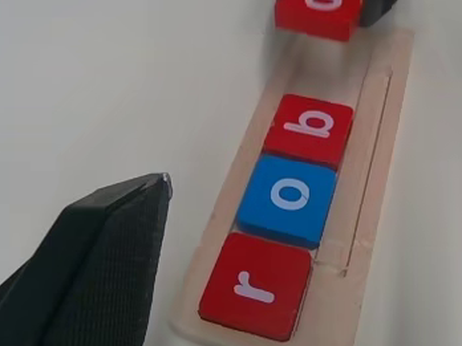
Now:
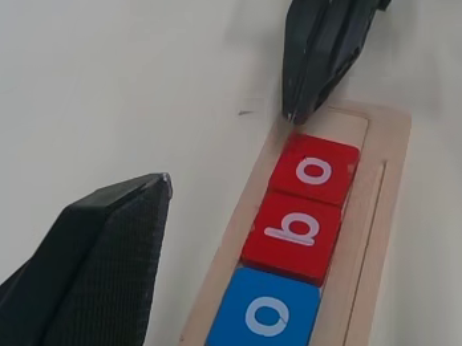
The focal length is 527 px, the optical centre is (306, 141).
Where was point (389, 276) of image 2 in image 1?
[399, 168]
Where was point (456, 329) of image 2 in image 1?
[457, 212]
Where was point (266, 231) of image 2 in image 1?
[285, 125]
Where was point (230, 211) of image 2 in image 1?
[254, 113]
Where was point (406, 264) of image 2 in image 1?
[414, 159]
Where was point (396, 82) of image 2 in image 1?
[407, 6]
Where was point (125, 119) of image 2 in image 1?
[154, 34]
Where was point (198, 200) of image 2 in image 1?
[225, 104]
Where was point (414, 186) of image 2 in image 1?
[423, 95]
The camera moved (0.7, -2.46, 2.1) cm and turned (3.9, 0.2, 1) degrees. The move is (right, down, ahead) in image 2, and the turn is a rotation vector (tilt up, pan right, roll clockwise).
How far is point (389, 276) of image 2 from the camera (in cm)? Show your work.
In image 1: (399, 168)
Lens distortion: small
With the camera's turn undone = (399, 168) rotated by (-3.9, -0.2, -1) degrees = (398, 202)
Parallax in y = 202 − 276 = -74 px
Pixels from centre = 202 − 141 = 61 px
Depth = (focal length × move down − pixels from centre × move ahead) ÷ parallax = (527 × (-2.46) − 61 × 2.1) ÷ (-74) = (-1296.42 − 128.1) ÷ (-74) = -1424.52 ÷ (-74) = 19.3 cm
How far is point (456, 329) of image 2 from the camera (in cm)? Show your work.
In image 1: (457, 212)
Lens distortion: small
With the camera's turn undone = (457, 212) rotated by (-3.9, -0.2, -1) degrees = (458, 246)
Parallax in y = 246 − 329 = -83 px
Pixels from centre = 246 − 141 = 105 px
Depth = (focal length × move down − pixels from centre × move ahead) ÷ parallax = (527 × (-2.46) − 105 × 2.1) ÷ (-83) = (-1296.42 − 220.5) ÷ (-83) = -1516.92 ÷ (-83) = 18.3 cm
